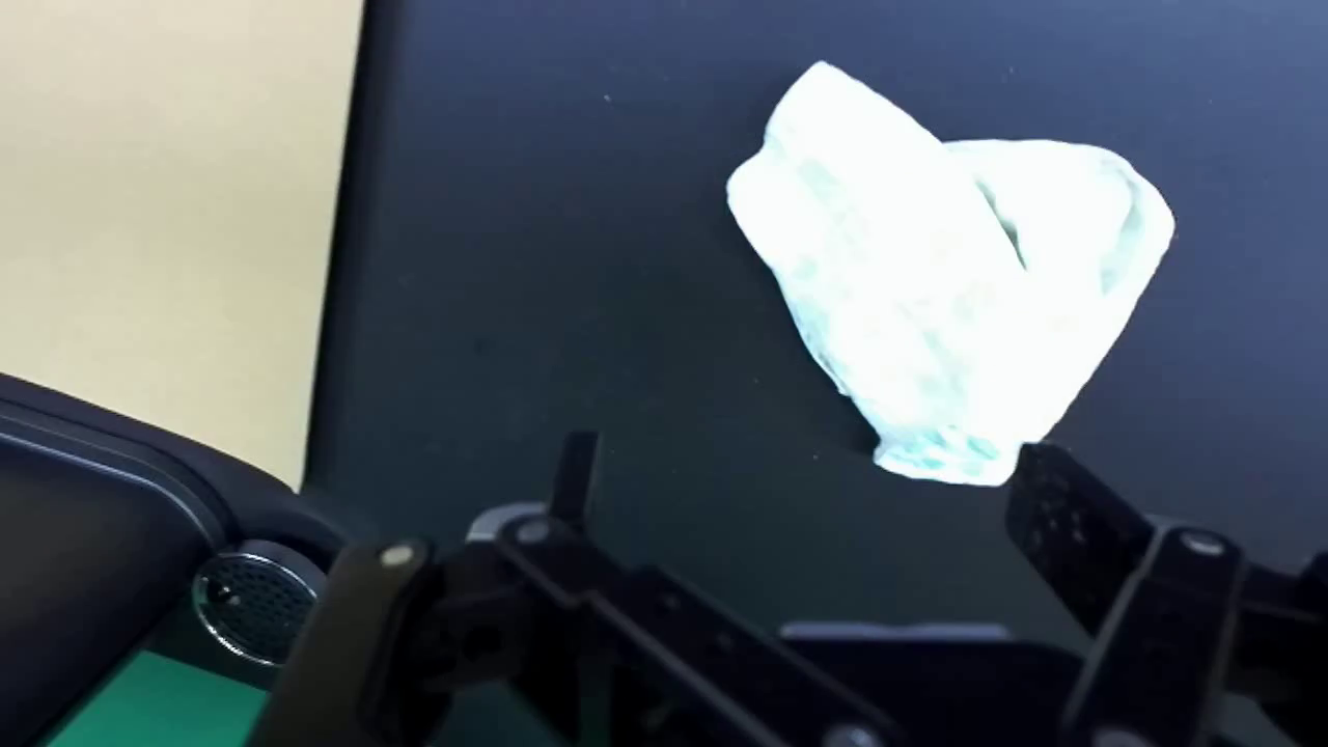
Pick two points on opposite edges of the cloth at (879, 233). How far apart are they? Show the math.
Actual size ≈ 17.6 cm
Edges: (756, 153), (1092, 371)
Apparent size = √((1092 − 756)² + (371 − 153)²) = 401 px
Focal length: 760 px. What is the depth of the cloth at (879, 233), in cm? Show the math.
Depth = focal length × actual size / apparent size = 760 × 17.6 / 401 = 33.4 cm
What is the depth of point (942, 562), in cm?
43.5
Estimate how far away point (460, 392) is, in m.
0.43
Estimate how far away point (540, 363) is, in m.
0.41
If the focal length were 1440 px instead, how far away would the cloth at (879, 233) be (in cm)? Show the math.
Depth = focal length × actual size / apparent size = 1440 × 17.6 / 401 = 63.2 cm
